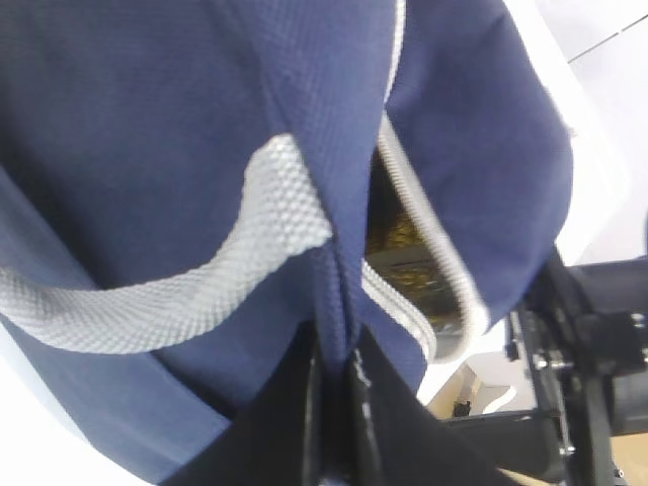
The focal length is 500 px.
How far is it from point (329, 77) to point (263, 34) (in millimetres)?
13

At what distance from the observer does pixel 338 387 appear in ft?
0.313

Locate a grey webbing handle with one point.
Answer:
(204, 293)

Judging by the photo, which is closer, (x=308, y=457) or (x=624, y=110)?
(x=308, y=457)

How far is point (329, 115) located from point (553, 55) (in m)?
0.640

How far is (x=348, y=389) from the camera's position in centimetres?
9.2

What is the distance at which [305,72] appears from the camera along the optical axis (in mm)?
85

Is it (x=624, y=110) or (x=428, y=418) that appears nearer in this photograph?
(x=428, y=418)

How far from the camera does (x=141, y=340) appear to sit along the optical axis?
11.3cm

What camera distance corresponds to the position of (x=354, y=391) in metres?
0.086

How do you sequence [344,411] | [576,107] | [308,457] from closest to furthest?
[308,457]
[344,411]
[576,107]

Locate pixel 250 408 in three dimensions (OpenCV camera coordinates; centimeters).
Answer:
(-1.2, 2.9, 8.1)

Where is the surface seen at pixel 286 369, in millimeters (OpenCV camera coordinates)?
(-7, 26, 93)

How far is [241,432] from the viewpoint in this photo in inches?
2.88

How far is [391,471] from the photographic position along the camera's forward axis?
63 millimetres

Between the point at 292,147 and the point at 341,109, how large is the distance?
11 millimetres

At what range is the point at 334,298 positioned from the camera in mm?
91

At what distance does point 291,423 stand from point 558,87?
2.088 ft
